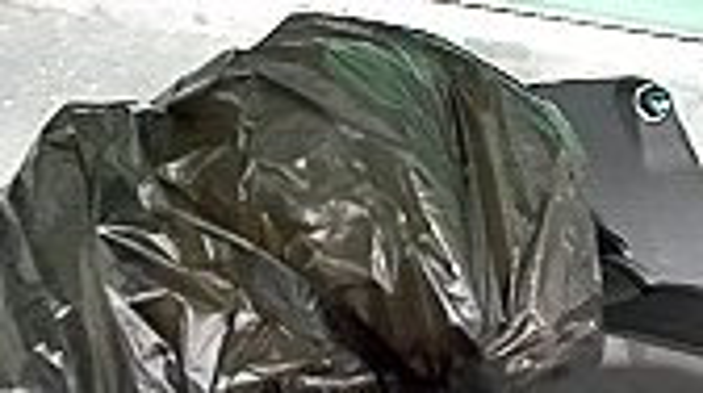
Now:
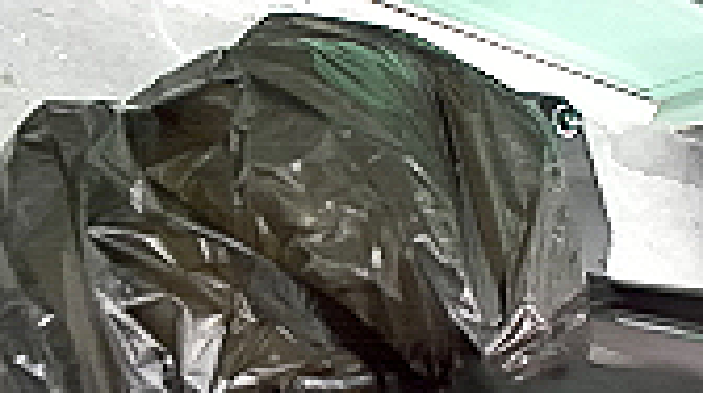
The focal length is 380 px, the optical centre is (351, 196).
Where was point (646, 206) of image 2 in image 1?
out of view
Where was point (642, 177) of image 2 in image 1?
out of view
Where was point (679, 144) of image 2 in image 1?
out of view
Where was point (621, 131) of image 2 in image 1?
out of view
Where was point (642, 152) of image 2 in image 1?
out of view
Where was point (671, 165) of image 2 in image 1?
out of view
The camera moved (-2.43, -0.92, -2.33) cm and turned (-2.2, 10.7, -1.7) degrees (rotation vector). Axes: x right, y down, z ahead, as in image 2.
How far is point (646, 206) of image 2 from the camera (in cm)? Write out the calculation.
Same point in image 1: out of view, so can't triangulate
Depth ≈ 115.0 cm
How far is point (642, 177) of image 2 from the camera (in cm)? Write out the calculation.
Same point in image 1: out of view, so can't triangulate
Depth ≈ 116.3 cm
